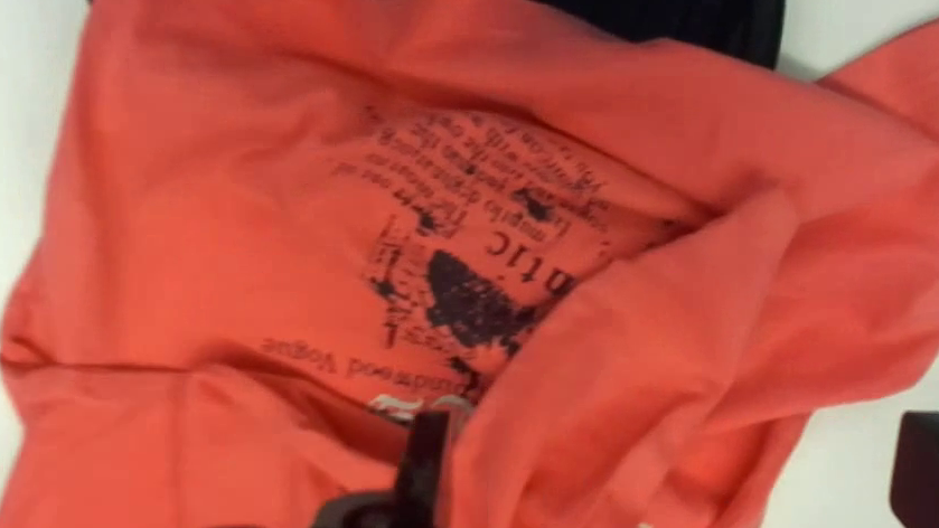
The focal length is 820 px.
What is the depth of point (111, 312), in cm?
32.7
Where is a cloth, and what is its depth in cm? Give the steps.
Position in the image: (418, 199)
Edges: (8, 304), (804, 425)
Size in pixels = √((804 − 8)² + (425 − 304)²) = 805 px
True size ≈ 33.7 cm
Depth = focal length × true size ÷ size in pixels = 820 × 33.7 ÷ 805 = 34.3 cm
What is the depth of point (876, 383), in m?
0.352
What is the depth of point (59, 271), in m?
0.318
